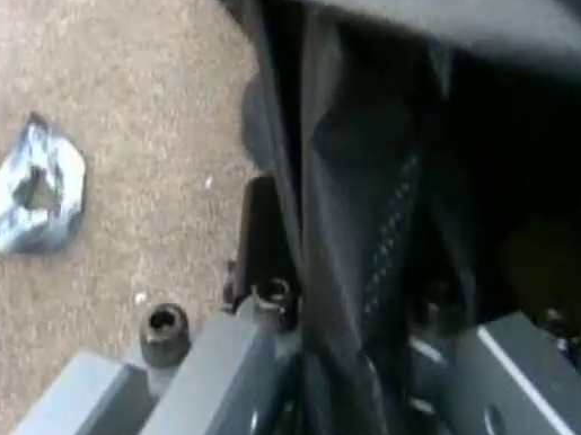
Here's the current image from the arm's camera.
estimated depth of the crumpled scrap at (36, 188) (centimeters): 31.1
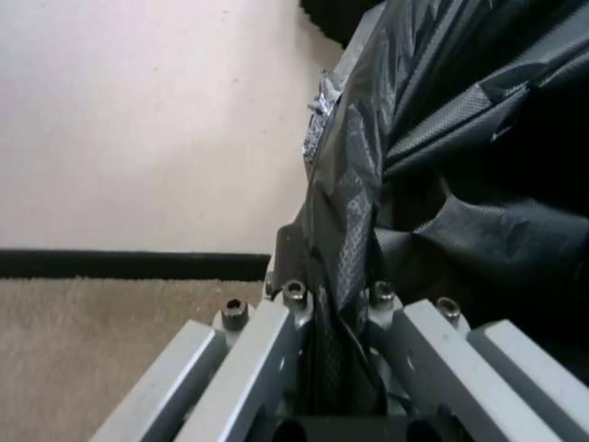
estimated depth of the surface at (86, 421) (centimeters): 44.9
